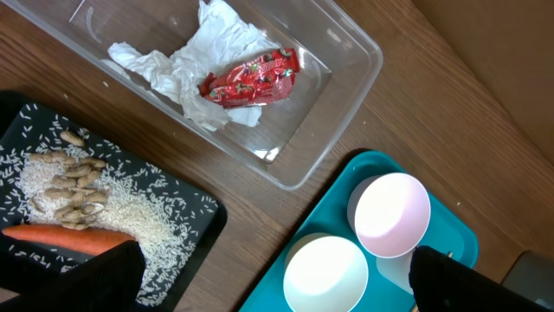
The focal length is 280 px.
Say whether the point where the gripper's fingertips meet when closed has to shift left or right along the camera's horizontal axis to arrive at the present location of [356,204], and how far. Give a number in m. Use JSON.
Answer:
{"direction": "right", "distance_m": 0.106}

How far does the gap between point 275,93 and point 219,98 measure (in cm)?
6.6

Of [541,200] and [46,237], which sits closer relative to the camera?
[46,237]

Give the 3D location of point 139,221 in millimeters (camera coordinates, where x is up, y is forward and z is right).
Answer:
(-80, 345, -172)

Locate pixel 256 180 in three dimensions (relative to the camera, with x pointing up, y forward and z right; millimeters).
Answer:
(-32, 384, -30)

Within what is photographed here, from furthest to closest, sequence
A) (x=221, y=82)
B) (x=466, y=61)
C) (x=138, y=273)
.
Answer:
(x=466, y=61) → (x=221, y=82) → (x=138, y=273)

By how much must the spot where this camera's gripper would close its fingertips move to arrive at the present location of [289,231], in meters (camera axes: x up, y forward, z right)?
(-0.074, 0.309, 0.016)

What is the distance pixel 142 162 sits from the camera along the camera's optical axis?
34.2cm

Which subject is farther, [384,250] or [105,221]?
[384,250]

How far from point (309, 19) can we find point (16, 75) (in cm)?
33.0

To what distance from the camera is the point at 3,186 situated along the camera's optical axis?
0.308 metres

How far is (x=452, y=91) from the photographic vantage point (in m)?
0.446

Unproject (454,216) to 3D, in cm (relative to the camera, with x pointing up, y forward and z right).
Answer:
(-9.7, 45.8, 28.9)

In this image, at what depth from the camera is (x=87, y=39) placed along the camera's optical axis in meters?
0.316

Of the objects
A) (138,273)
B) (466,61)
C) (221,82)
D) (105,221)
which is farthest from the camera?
(466,61)

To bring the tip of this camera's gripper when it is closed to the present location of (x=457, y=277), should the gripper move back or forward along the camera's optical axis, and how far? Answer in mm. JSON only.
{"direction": "back", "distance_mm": 23}

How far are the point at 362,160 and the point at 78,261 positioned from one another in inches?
15.35

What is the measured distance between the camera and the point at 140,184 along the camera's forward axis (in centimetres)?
34.3

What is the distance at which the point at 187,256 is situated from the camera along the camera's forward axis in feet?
1.206

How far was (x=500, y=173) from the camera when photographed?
0.490 meters

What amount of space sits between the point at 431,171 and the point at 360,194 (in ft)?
0.508

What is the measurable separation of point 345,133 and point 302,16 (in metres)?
0.168

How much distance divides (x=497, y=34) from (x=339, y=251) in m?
0.363

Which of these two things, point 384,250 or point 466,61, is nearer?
point 384,250

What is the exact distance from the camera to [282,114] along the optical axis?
0.382 metres

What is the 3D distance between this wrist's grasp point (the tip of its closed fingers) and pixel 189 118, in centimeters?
22.4

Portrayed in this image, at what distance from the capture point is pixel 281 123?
38.3 cm
